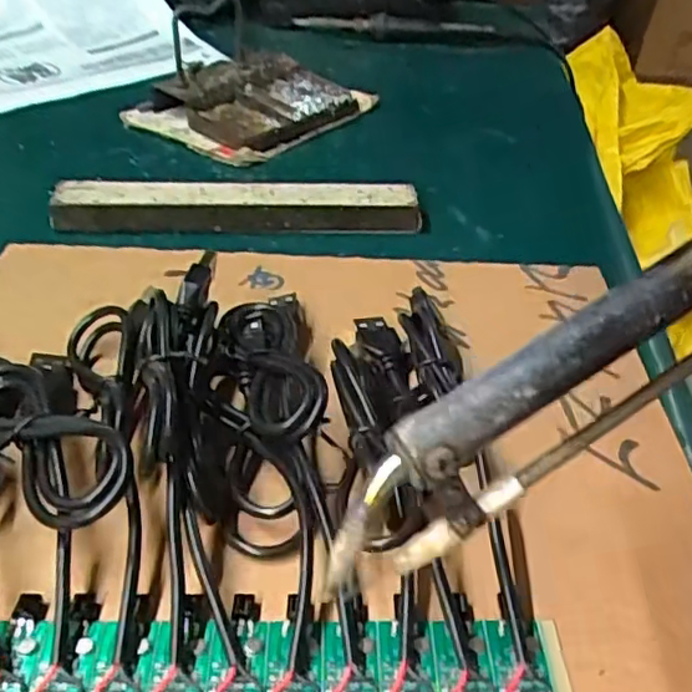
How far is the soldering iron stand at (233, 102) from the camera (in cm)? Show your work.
Edge pixels: (119, 115), (377, 95)
Actual size: about 18.3 cm
Apparent size = sqrt((377 - 119)^2 + (115 - 95)^2) = 259 px
Focal length: about 740 px
Depth = focal length * actual size / apparent size = 740 * 18.3 / 259 = 52.3 cm
